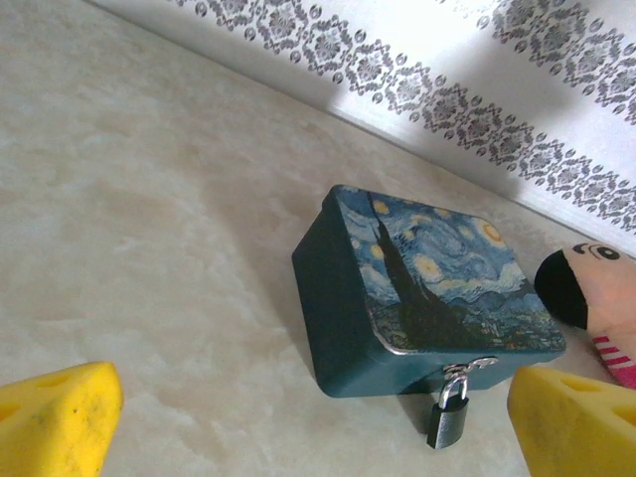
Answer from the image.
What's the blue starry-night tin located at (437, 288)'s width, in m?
0.182 m
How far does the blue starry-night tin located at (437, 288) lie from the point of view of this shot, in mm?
254 mm
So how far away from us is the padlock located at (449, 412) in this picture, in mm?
254 mm
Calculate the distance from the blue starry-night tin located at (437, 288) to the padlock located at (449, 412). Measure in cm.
8.2 cm
